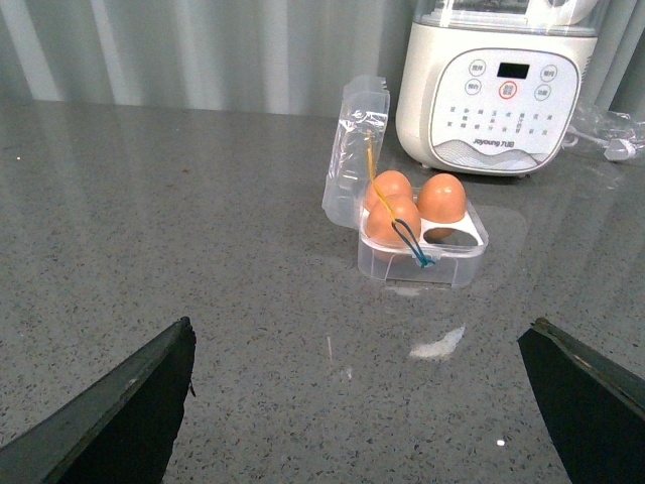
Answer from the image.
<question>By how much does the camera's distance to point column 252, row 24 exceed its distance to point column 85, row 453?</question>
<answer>23.8 inches behind.</answer>
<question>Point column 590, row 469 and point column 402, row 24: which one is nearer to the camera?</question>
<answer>That's point column 590, row 469.</answer>
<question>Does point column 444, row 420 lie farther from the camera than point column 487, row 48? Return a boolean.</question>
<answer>False</answer>
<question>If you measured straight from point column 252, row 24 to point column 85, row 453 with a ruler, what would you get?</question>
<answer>~28.8 inches</answer>
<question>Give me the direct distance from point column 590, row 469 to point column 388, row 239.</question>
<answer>Straight line: 8.9 inches.</answer>
